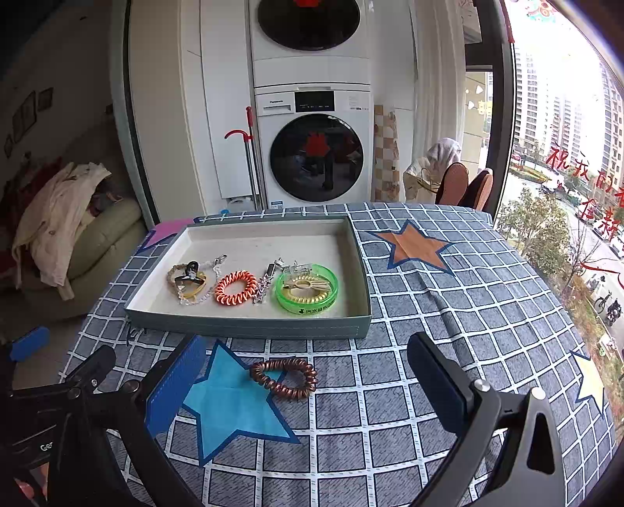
camera distance: the blue star at column 230, row 405 less than the spot at pixel column 385, row 224? Write 1 for yes and 0 for no.
=> 1
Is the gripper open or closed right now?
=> The gripper is open, with its jaws spread wide apart.
Would the tray at column 249, row 325 be more than 500 mm from the camera in this shot? Write 1 for yes and 0 for no.
=> 0
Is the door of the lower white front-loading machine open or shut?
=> shut
How far off is the spot at pixel column 431, row 100 from whoever took this picture? Give it in mm.
=> about 825 mm
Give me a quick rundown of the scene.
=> A table with a grey checked cloth and coloured stars holds a shallow tray of bracelets and coiled bands, with a brown coiled band lying outside it. Two stacked white front-loading machines stand behind the table, and a big window on the right looks out on tall buildings. A sofa with clothes or fabric on it is in the dim area to the left.
